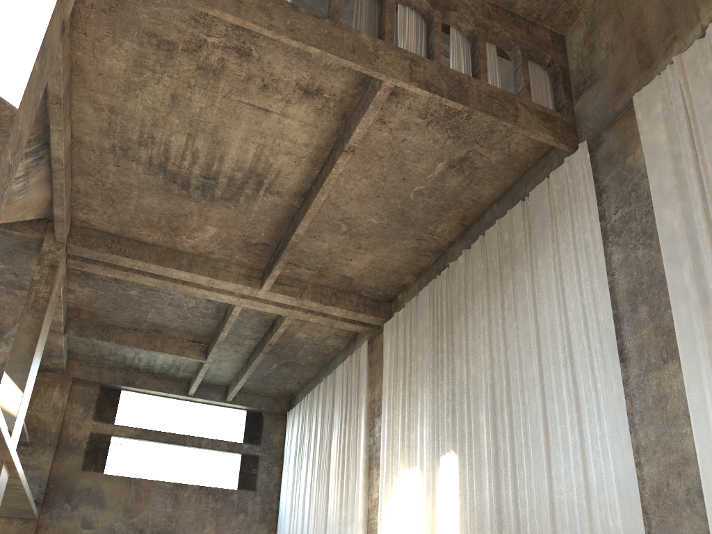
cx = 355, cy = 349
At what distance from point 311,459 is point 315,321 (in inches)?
215

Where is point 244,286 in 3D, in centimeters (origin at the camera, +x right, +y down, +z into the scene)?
(-278, -156, 1522)

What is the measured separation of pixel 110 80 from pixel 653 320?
9245 millimetres

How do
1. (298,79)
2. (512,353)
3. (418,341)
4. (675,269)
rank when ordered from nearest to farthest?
1. (675,269)
2. (298,79)
3. (512,353)
4. (418,341)

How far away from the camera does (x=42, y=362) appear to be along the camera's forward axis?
67.4 ft

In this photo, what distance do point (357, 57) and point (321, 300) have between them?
7.60 metres

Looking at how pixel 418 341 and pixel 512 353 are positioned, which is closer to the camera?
pixel 512 353

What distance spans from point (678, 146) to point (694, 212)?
3.74 ft

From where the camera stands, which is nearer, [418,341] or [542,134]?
[542,134]

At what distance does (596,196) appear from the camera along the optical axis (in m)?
9.75

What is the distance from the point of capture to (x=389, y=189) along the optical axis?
40.7ft

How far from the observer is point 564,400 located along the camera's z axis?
9273mm

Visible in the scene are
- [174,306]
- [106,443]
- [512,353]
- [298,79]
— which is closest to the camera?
[298,79]

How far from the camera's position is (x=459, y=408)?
39.3ft

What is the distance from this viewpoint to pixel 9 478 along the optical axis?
13387 mm

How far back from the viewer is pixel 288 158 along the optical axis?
11.7 metres

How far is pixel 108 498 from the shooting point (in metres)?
20.9

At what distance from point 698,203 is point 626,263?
4.59 feet

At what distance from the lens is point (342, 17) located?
13.7 m

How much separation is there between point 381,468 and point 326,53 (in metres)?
9.40

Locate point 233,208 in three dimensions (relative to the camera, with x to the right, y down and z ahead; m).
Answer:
(-2.66, -3.04, 13.22)

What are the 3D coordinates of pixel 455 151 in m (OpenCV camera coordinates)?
(1.84, -3.68, 11.32)

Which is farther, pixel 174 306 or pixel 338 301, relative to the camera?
pixel 174 306
